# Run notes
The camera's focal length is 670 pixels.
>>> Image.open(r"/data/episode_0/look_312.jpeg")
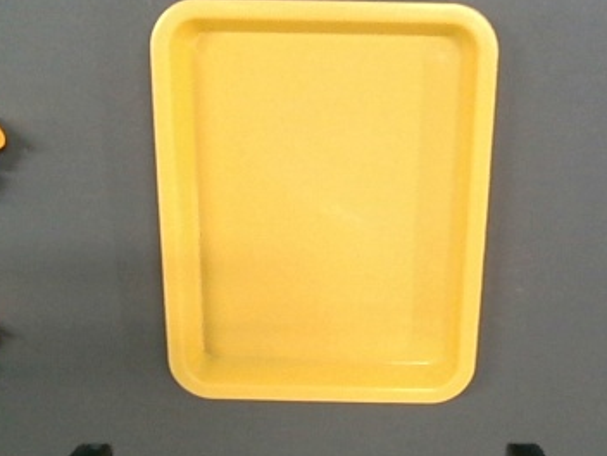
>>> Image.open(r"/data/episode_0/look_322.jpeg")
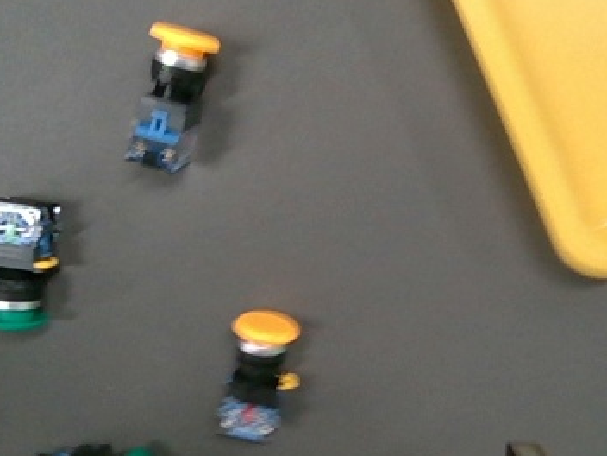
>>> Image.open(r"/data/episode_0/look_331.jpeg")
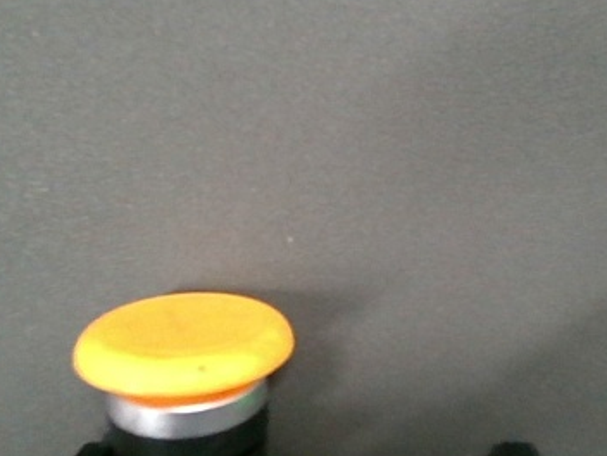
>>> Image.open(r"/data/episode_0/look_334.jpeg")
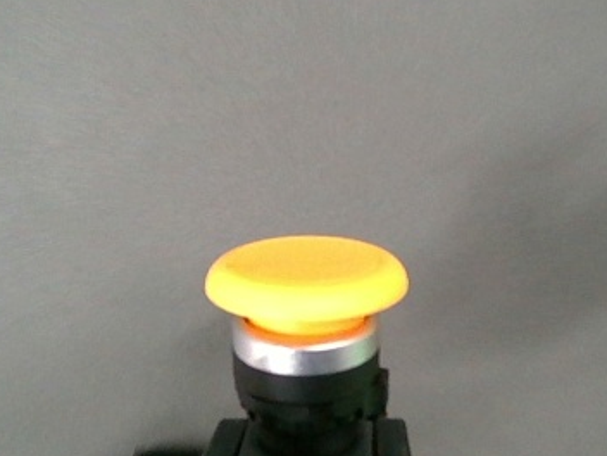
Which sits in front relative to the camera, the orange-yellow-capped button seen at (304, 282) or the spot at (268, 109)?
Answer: orange-yellow-capped button seen at (304, 282)
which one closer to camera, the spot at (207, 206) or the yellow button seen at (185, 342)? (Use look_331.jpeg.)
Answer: yellow button seen at (185, 342)
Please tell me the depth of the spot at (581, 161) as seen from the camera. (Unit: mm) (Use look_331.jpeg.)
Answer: 134
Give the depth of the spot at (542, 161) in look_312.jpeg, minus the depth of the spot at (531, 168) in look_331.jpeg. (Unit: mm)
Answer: 412
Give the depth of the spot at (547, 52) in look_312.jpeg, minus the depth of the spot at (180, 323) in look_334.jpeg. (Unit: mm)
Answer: 259
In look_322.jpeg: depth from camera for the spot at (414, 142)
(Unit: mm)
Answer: 404
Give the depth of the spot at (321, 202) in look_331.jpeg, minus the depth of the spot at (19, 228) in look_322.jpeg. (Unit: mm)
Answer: -265
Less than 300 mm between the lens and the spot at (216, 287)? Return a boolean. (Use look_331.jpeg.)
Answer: True
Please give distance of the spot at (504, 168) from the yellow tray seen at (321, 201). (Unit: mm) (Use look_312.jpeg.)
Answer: 156
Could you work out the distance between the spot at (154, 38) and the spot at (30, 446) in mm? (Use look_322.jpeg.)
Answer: 283
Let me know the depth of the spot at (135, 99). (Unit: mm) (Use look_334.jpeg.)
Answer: 243
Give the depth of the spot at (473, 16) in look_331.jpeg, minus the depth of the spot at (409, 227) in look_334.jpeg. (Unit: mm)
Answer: -117
